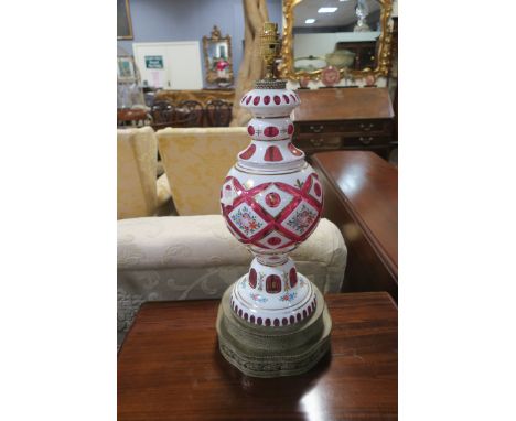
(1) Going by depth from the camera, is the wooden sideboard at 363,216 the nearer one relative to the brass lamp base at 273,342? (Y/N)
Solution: N.
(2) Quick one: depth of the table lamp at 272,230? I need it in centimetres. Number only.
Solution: 69.8
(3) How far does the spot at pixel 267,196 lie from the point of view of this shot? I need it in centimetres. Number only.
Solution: 68.6
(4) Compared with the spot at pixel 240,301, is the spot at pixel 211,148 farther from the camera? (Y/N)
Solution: Y.
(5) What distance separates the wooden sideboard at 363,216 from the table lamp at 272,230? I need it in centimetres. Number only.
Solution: 49.0
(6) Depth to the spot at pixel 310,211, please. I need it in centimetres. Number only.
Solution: 70.5
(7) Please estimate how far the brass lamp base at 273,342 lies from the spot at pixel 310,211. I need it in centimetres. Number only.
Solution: 23.5
